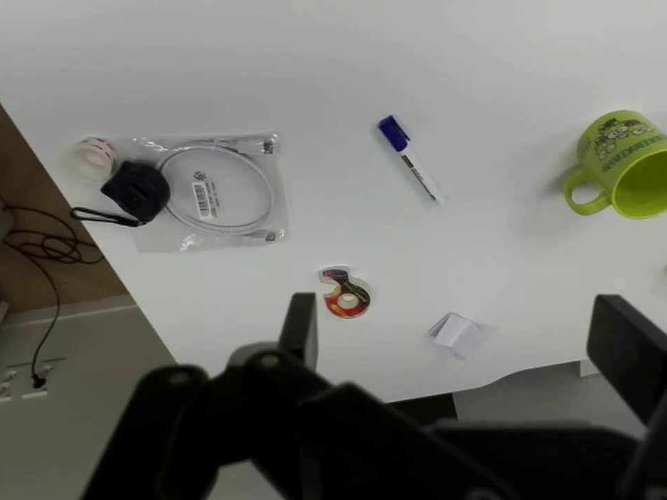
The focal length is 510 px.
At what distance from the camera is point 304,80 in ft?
1.757

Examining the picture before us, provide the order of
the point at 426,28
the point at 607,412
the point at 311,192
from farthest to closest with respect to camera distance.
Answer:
the point at 607,412, the point at 311,192, the point at 426,28

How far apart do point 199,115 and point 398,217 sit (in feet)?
0.874

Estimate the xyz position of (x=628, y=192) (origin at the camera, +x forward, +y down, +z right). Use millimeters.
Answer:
(565, -66, 337)

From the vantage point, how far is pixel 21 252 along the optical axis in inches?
62.40

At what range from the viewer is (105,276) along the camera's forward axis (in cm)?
164.3

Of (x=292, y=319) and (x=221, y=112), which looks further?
(x=221, y=112)

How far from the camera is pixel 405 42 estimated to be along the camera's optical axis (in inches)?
20.18

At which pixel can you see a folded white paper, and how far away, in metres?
(459, 336), 0.784 metres

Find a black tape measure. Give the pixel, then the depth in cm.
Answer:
(137, 191), 57.2 cm

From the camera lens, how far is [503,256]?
70.0cm

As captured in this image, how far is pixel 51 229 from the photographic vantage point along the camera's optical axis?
5.027ft

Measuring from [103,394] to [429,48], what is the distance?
50.83 inches

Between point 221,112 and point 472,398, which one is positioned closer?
point 221,112

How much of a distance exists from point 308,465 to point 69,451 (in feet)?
4.679

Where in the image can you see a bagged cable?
(217, 191)

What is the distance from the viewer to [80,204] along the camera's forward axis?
24.62 inches

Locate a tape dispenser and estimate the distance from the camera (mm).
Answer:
(346, 292), 715 mm

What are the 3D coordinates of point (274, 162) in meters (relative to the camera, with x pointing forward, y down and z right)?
(0.595, -0.102, -0.067)

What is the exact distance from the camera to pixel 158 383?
0.107 metres

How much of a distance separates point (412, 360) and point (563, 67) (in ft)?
1.638
